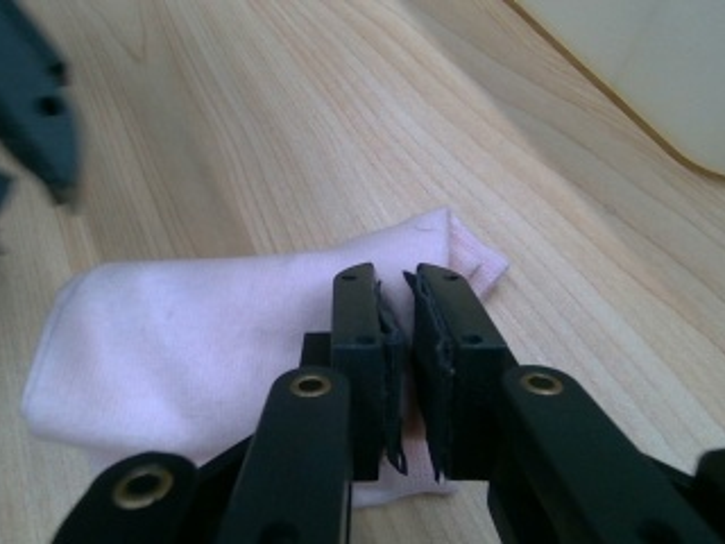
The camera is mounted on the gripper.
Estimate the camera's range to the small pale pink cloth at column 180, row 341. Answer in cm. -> 9.2 centimeters
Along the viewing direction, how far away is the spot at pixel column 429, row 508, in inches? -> 4.2 inches
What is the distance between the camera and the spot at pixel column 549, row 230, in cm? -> 15.0 centimeters
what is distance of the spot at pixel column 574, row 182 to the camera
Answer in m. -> 0.160 meters
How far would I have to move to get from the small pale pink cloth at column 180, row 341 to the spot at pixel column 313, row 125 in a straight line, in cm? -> 10.0 centimeters
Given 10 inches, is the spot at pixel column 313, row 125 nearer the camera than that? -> Yes
